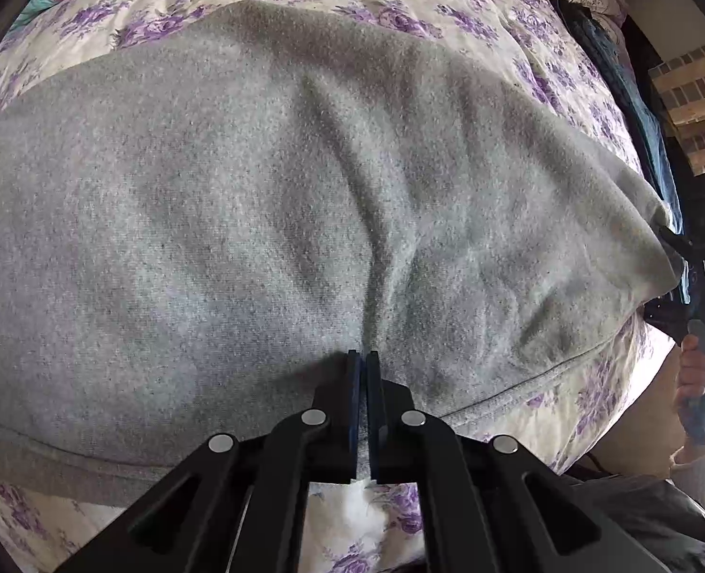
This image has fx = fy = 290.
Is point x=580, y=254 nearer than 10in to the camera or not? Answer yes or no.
yes
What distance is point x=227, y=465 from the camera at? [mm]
Roughly 58mm from the viewpoint.
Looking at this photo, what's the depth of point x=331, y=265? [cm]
Roughly 11.0cm from the viewpoint.
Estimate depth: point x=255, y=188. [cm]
The camera is 10.3cm from point x=255, y=188.
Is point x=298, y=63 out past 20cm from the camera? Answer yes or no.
no
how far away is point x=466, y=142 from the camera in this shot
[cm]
About 12.3cm.
